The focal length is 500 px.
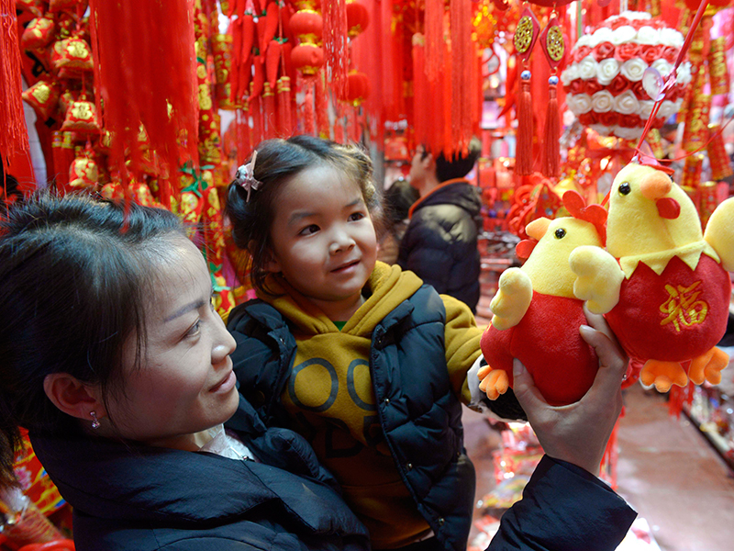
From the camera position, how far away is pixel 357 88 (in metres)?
1.42

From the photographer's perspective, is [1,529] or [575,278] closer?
[575,278]

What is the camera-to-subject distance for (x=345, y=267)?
78 cm

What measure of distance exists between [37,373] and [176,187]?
24cm

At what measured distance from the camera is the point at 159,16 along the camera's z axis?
55 cm

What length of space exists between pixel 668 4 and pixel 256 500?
1.27 metres

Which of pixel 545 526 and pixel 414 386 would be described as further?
pixel 414 386

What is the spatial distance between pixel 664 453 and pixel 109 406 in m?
2.17

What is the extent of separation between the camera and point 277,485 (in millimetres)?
580

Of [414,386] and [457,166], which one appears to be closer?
[414,386]

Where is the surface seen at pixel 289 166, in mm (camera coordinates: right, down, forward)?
(-119, -168, 779)

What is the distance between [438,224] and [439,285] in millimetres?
204

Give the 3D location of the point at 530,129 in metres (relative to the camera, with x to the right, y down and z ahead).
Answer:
(0.30, -0.27, 0.91)

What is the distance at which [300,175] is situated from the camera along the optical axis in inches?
30.5

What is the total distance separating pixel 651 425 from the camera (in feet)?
7.25

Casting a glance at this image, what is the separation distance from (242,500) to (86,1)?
34.6 inches

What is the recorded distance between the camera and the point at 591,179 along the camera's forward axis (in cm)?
120

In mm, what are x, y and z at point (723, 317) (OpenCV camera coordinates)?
(357, 42, 491)

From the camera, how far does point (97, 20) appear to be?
52 centimetres

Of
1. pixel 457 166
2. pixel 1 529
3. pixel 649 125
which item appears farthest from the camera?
pixel 457 166

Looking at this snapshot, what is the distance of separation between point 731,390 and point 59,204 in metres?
2.22

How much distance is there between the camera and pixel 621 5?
1.10 m

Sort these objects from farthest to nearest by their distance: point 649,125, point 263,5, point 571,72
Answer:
point 263,5 → point 571,72 → point 649,125
